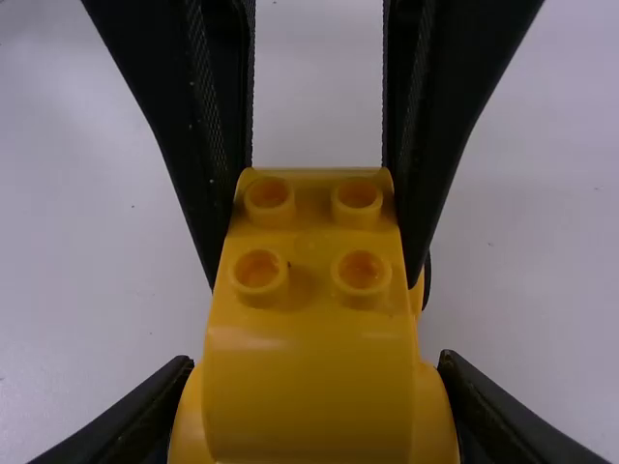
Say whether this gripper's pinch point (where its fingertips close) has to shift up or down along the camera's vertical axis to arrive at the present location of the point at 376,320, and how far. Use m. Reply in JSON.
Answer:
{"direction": "up", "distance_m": 0.021}

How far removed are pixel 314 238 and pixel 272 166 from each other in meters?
0.098

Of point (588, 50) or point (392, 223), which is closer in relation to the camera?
point (392, 223)

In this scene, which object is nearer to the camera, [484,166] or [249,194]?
[249,194]

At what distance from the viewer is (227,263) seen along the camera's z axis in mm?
71

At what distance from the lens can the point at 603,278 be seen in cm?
12.5

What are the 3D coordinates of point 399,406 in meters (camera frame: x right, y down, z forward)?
(0.014, 0.028, 0.061)

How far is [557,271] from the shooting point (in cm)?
12.7

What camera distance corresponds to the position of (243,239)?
0.074m

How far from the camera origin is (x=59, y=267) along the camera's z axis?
5.36 inches

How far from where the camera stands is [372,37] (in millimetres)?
238

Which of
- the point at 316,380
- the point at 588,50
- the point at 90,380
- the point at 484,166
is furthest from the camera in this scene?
the point at 588,50

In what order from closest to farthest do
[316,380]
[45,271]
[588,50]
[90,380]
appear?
[316,380], [90,380], [45,271], [588,50]

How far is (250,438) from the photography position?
0.207 ft

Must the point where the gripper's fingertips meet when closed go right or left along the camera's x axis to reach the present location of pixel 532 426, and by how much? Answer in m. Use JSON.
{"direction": "right", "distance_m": 0.034}

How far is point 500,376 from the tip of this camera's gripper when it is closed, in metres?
0.055

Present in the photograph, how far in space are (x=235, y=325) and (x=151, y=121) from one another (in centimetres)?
3.6

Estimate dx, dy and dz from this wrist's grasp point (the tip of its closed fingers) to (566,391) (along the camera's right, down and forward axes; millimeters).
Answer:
(70, 8, 9)

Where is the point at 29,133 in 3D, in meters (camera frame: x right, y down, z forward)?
(-0.141, -0.051, 0.188)

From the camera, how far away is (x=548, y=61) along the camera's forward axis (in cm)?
21.3

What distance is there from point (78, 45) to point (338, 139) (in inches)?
7.77

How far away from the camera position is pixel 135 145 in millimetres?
178

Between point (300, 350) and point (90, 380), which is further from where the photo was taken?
point (90, 380)

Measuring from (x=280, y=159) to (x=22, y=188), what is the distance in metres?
0.112

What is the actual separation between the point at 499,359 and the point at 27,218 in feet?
0.589

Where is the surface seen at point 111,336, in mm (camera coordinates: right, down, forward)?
(-63, 32, 119)

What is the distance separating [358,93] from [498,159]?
79mm
